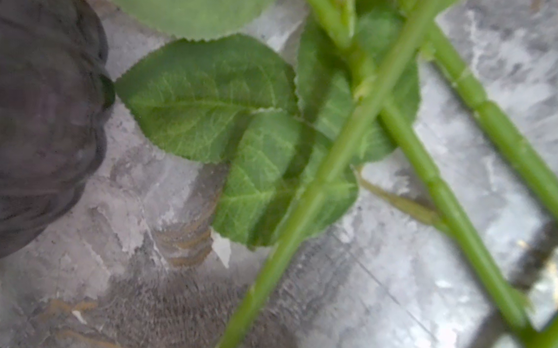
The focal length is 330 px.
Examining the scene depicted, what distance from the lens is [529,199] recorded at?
0.101m

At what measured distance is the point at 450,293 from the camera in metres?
0.103

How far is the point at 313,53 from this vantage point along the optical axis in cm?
9.4

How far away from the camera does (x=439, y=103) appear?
0.100m

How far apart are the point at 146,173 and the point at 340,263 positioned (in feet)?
0.217

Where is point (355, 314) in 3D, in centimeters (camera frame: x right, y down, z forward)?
(2.1, 3.9, 10.4)

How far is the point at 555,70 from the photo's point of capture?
0.325 feet

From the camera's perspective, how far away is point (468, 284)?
102mm

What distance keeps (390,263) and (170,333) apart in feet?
0.239

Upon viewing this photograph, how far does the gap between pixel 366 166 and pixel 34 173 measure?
89 millimetres

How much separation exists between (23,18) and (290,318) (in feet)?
0.339

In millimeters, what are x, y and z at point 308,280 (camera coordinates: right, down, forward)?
(8, 30, 104)

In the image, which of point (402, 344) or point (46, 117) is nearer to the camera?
point (46, 117)

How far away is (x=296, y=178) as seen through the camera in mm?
87

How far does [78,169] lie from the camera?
0.085 meters

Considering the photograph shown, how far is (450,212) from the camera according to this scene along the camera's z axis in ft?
0.312

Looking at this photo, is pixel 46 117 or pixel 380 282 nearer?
pixel 46 117

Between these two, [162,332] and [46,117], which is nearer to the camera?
[46,117]

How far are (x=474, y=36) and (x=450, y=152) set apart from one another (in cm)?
2.8

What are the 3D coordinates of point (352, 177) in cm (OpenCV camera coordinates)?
(1.7, 0.1, 9.0)

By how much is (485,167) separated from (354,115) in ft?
0.129
